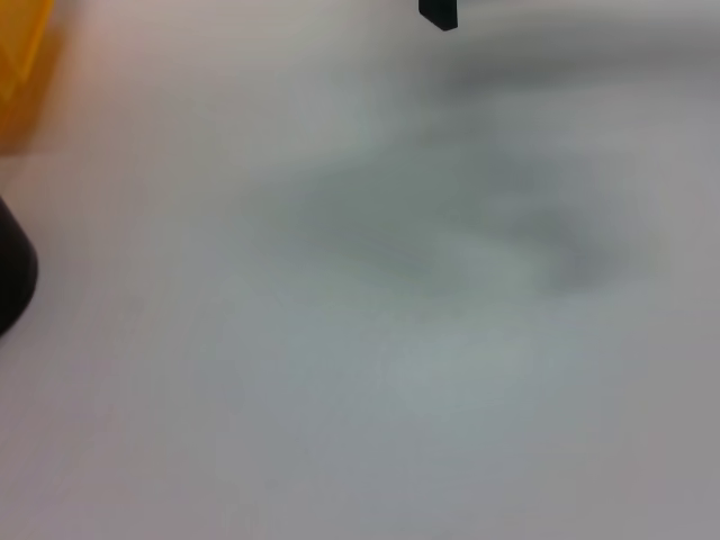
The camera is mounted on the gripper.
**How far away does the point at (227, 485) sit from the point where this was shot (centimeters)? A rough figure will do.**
22 cm

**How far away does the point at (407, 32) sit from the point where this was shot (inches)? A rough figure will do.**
15 in

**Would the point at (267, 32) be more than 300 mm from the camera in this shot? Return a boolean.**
true

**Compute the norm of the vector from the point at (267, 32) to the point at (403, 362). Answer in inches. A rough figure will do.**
9 in

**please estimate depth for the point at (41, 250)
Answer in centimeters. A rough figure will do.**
29 cm

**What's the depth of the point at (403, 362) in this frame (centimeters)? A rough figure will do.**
25 cm

